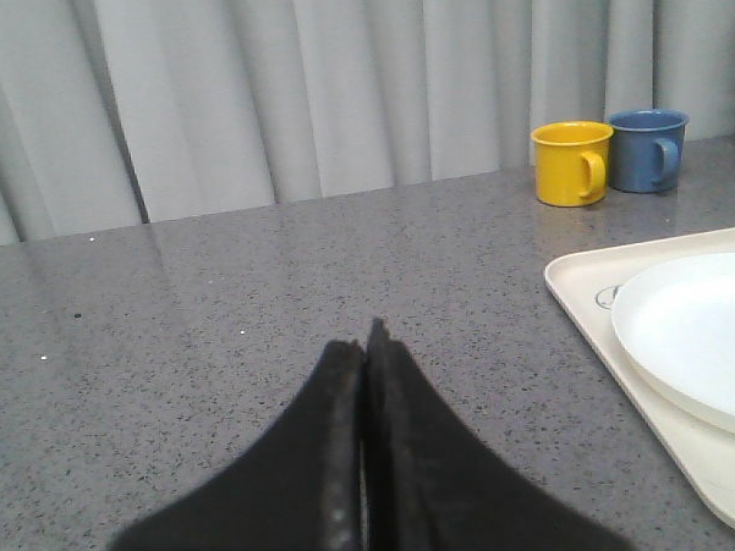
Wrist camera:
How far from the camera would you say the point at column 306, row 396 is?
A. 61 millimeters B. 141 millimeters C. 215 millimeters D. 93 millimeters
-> D
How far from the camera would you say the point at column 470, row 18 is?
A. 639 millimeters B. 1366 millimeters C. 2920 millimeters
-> A
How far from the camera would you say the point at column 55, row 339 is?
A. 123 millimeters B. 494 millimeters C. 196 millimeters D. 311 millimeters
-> B
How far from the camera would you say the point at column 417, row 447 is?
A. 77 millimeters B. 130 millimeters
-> A
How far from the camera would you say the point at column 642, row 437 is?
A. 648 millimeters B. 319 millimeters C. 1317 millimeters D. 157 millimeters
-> B
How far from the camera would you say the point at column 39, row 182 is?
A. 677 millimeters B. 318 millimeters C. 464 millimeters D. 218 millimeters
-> A
